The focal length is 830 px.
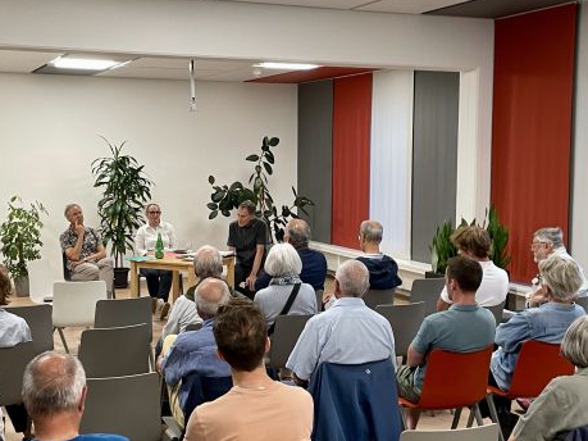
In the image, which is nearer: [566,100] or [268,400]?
[268,400]

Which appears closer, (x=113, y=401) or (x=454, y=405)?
(x=113, y=401)

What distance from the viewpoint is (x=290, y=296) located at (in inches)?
206

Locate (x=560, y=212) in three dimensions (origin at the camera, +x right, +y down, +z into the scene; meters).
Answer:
(2.38, -0.07, 7.61)

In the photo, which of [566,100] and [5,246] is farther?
[5,246]

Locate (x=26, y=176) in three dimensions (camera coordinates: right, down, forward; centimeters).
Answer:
(-361, -60, 1111)

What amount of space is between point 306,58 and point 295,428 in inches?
199

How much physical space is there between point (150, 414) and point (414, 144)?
7020 mm

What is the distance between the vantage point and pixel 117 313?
579 cm

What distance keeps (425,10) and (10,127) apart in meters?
5.99

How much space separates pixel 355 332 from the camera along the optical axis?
12.6ft

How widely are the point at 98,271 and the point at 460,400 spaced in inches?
207

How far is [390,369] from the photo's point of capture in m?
3.88

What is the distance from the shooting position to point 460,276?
4255 millimetres

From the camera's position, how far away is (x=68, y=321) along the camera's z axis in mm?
6478

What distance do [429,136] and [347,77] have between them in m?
2.10

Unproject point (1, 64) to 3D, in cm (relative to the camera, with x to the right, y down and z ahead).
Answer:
(-354, -189, 1000)

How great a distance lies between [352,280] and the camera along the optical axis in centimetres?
411

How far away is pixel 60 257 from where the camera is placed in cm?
1143

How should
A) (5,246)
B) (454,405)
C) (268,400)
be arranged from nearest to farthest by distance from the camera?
(268,400) < (454,405) < (5,246)

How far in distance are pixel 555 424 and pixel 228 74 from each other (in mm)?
8904

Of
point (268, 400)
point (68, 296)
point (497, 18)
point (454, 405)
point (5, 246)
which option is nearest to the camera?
point (268, 400)

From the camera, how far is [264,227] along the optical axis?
832cm
